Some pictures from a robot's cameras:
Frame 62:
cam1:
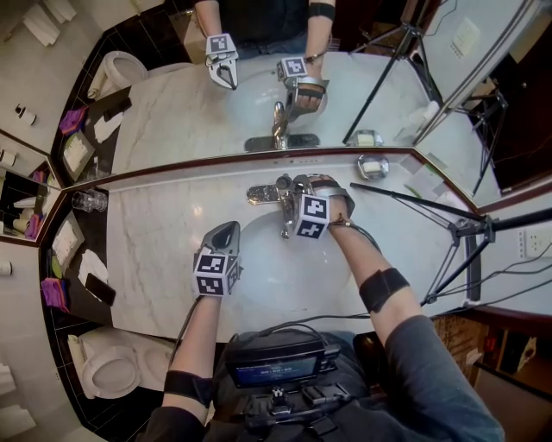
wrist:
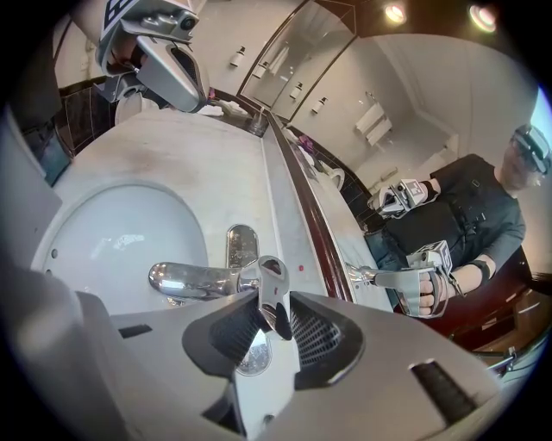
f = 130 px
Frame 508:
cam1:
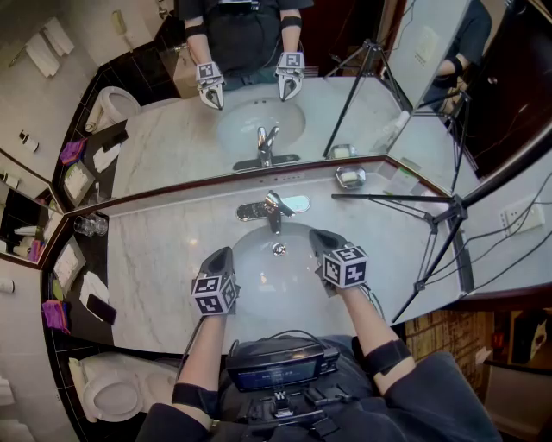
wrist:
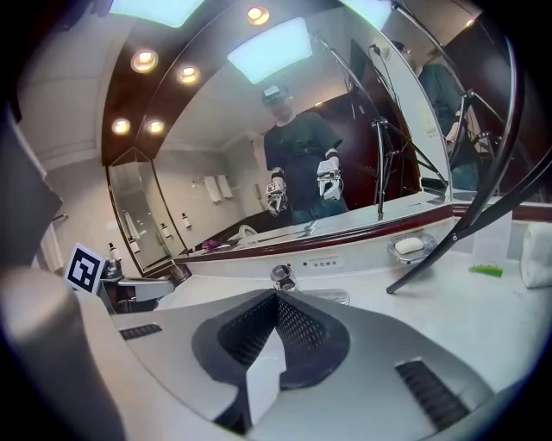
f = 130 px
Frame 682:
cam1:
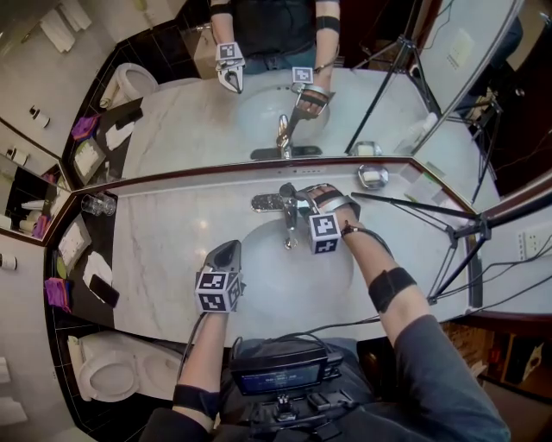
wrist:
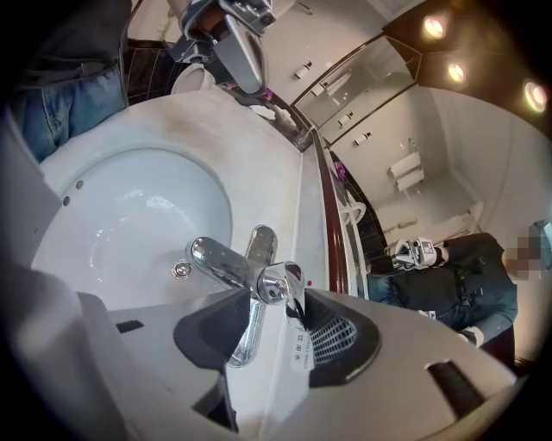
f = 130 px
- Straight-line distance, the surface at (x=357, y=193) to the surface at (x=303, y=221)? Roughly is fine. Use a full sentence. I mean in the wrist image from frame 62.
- The surface at (x=357, y=193) and the surface at (x=303, y=221) sit about 173 cm from each other.
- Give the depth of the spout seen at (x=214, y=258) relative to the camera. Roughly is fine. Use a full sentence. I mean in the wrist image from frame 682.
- In camera coordinates, the spout seen at (x=214, y=258) has a depth of 12 cm.
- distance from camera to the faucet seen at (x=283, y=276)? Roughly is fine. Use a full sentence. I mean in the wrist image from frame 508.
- The scene depth at the faucet seen at (x=283, y=276) is 28 cm.
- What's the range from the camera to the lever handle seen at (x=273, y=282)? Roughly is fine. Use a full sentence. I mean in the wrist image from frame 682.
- From the lens, the lever handle seen at (x=273, y=282) is about 15 cm away.
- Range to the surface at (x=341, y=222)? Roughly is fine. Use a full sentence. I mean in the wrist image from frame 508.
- The camera sees the surface at (x=341, y=222) at a depth of 68 cm.
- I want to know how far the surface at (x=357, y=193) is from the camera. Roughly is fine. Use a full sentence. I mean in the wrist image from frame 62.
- The picture puts the surface at (x=357, y=193) at a depth of 158 cm.
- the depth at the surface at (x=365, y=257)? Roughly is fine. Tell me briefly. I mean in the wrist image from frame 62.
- The depth of the surface at (x=365, y=257) is 53 cm.
